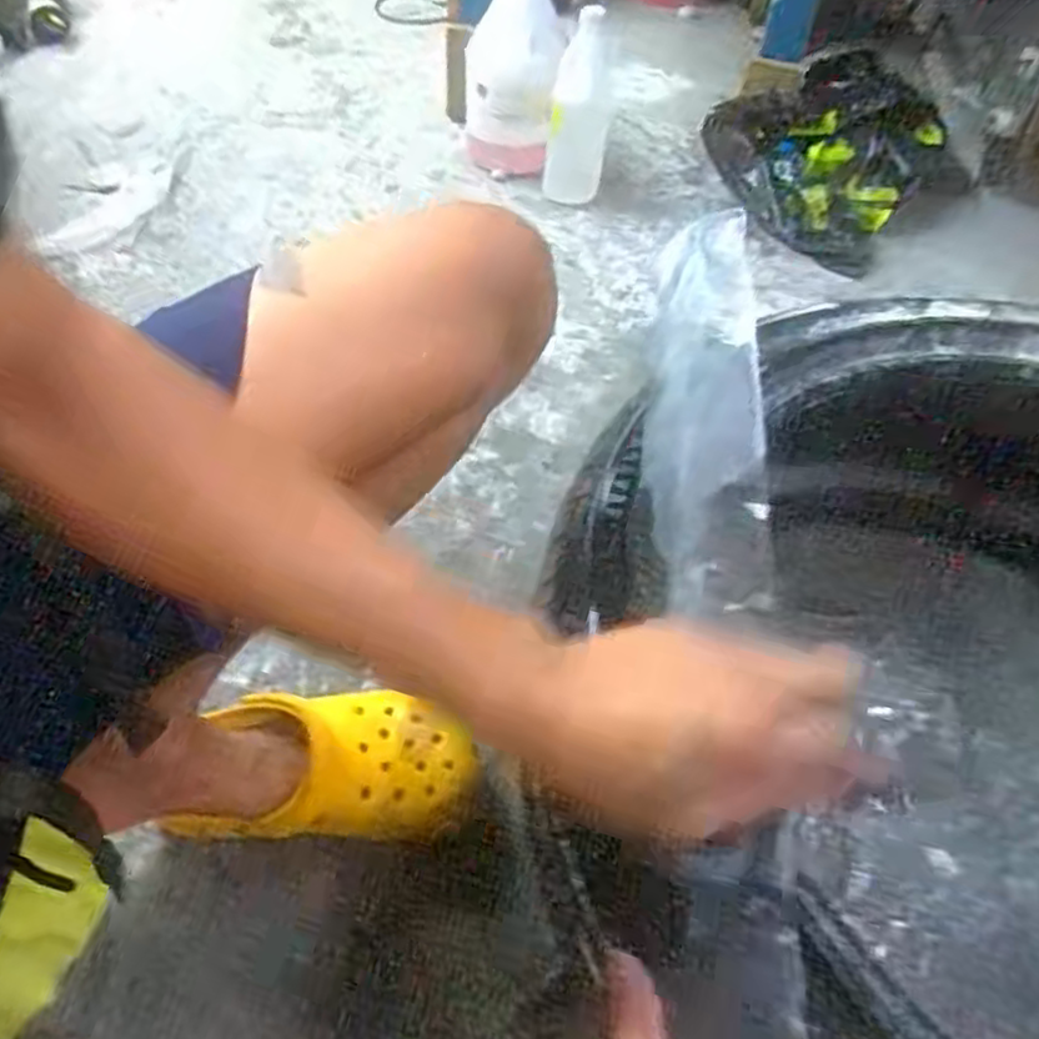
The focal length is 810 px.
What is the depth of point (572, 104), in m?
1.181
